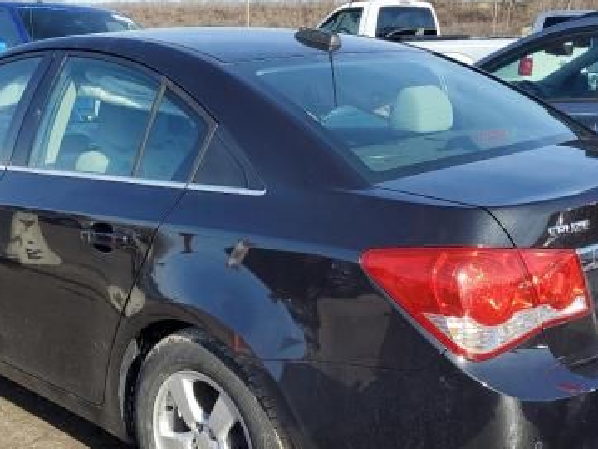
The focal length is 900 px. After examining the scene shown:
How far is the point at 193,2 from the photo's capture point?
60.0 metres

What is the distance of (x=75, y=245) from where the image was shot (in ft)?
10.3

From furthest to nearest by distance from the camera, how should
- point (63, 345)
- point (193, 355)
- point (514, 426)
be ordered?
1. point (63, 345)
2. point (193, 355)
3. point (514, 426)

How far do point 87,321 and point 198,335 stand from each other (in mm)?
590

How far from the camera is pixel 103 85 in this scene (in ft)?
11.1

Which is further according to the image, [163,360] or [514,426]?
[163,360]

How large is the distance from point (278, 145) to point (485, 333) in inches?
33.7

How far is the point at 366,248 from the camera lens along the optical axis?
2374 millimetres

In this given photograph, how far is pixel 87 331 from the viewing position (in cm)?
317

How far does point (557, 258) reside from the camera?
234cm

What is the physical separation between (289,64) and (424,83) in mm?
530

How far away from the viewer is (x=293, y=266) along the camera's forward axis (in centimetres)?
249

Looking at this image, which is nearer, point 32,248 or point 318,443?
point 318,443

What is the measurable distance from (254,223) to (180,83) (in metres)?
0.69

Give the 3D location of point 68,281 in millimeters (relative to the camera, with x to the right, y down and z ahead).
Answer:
(-817, 203, 3188)

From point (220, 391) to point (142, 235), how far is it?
0.57m

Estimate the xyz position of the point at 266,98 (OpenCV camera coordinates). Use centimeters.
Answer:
(-10, -39, 287)

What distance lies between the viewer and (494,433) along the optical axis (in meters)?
2.24

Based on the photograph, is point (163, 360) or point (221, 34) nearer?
point (163, 360)

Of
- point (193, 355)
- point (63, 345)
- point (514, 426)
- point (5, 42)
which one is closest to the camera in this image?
point (514, 426)

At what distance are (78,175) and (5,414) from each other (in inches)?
53.4

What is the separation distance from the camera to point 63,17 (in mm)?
10106

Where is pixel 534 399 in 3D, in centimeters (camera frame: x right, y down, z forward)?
(59, 44, 225)
